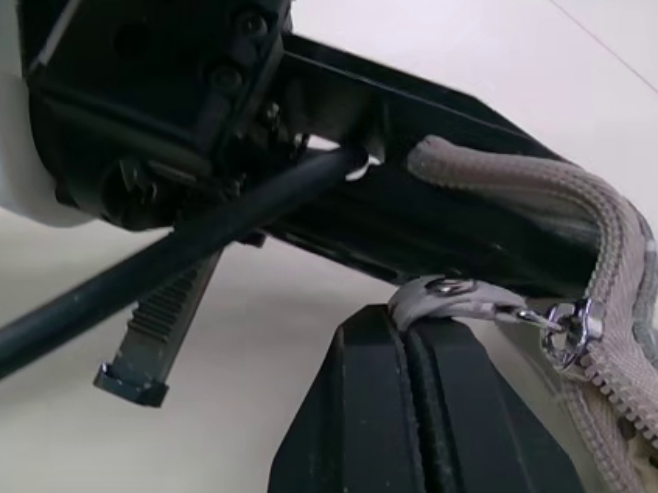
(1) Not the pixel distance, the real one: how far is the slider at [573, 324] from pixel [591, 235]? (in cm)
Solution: 1.7 cm
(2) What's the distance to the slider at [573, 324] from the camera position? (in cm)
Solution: 8.7 cm
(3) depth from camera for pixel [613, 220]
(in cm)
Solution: 9.0 cm
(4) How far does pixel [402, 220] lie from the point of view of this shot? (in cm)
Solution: 10.9 cm
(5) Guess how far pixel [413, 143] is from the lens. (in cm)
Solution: 11.0 cm
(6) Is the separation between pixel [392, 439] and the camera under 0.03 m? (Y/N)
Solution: N
